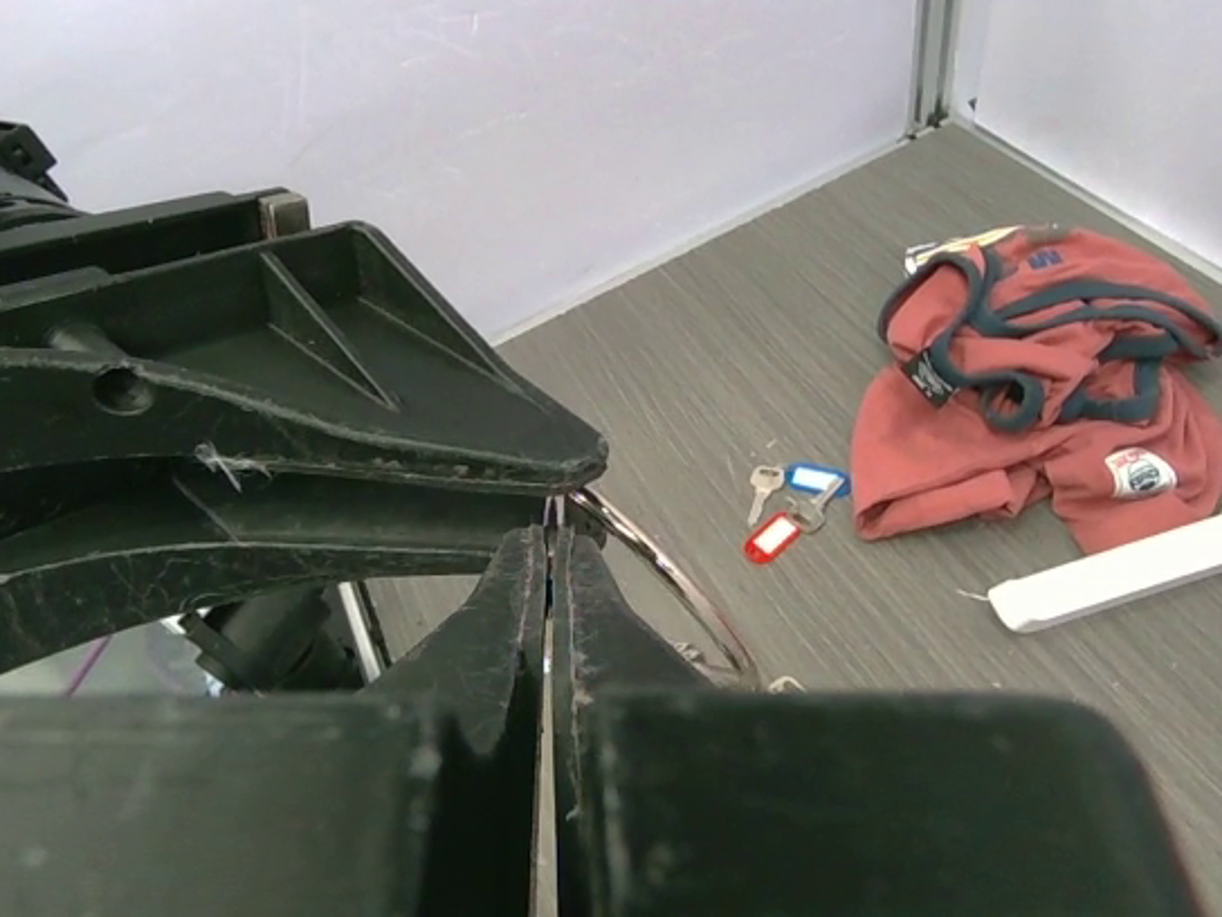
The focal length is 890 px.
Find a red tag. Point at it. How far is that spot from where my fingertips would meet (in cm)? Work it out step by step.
Where the fingertips would meet: at (549, 552), depth: about 14.9 cm
Red tag: at (778, 536), depth: about 63.4 cm
Forward = object depth - fingertip depth = 63.4 - 14.9 = 48.5 cm
Right of the fingertips: about 15.7 cm
Down from the fingertips: about 4.7 cm
Total distance = sqrt(forward^2 + right^2 + down^2) = sqrt(48.5^2 + 15.7^2 + 4.7^2) = 51.2 cm
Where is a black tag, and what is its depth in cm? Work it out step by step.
Location: (931, 385)
Edges: (910, 357), (946, 401)
Apparent size = sqrt((946 - 910)^2 + (401 - 357)^2) = 57 px
Physical size: about 3.9 cm
Distance = focal length * physical size / apparent size = 890 * 3.9 / 57 = 60.9 cm
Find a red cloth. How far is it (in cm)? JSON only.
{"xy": [931, 464], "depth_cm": 61.1}
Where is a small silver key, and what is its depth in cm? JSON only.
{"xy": [767, 479], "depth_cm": 66.8}
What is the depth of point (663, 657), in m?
0.090
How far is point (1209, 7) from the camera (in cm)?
61.9
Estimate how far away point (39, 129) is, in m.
0.622
